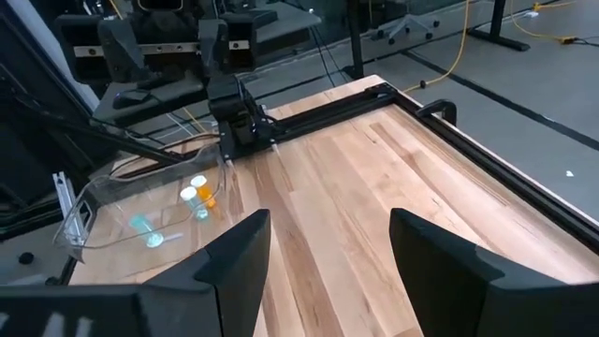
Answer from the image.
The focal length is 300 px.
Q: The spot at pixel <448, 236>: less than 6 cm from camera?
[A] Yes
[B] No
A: B
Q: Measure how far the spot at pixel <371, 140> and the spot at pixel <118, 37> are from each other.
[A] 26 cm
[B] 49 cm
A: B
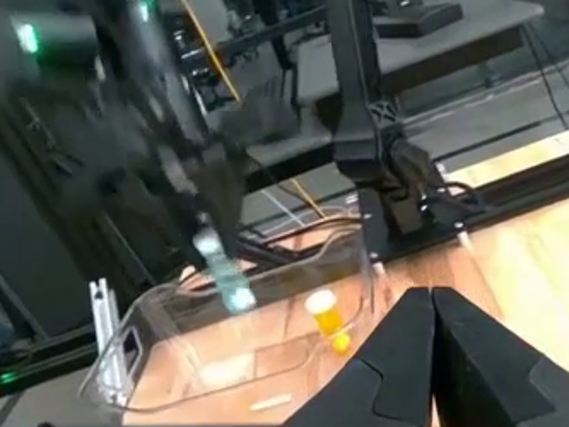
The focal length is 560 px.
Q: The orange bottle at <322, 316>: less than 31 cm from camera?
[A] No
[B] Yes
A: A
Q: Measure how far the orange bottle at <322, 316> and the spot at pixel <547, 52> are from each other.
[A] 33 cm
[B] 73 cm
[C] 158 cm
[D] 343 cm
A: D
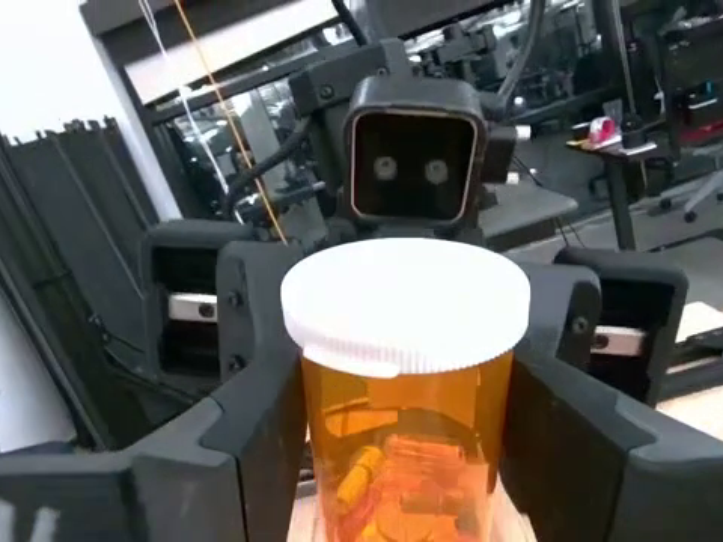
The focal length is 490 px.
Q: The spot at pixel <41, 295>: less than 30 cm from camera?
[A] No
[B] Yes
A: A
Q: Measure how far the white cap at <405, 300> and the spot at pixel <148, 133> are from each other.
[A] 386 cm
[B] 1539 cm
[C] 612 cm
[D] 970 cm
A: A
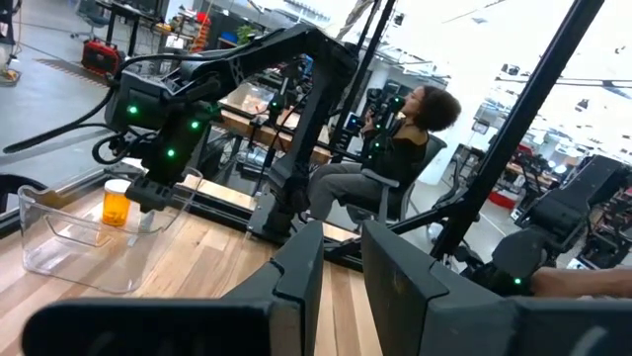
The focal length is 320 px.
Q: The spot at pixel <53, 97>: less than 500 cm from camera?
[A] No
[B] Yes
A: B
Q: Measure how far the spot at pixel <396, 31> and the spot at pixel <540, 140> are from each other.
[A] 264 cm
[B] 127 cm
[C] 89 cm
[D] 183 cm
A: A
